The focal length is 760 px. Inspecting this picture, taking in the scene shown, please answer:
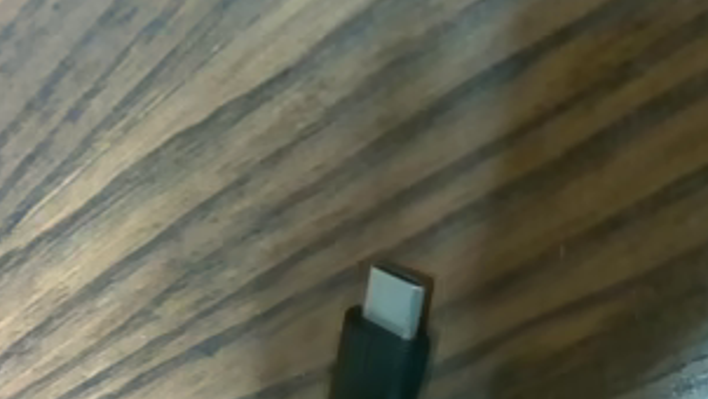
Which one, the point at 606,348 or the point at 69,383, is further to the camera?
the point at 69,383

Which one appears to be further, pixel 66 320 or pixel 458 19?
pixel 66 320

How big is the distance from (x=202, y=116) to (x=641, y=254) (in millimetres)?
57

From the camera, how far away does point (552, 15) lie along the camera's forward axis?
0.277 ft

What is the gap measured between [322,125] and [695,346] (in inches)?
2.10

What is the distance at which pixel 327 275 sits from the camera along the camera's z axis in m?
0.10

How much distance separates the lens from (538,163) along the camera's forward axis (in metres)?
0.09

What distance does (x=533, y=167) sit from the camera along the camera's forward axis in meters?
0.09

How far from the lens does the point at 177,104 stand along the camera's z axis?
0.10 metres

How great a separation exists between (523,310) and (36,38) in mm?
73

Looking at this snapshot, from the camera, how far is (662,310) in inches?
3.55

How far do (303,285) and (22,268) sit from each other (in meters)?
0.04

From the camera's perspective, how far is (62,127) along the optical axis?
106 millimetres

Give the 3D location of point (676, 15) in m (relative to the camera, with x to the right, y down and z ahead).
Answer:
(0.035, -0.020, 0.081)

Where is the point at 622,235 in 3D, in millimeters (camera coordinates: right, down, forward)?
(32, 4, 89)

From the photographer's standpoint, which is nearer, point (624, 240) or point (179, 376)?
point (624, 240)

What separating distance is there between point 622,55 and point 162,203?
6.2 cm

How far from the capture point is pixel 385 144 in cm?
9.4

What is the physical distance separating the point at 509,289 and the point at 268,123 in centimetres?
3.7

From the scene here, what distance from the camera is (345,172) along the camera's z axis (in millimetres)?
97

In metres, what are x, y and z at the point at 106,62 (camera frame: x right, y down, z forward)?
(-0.032, -0.018, 0.102)
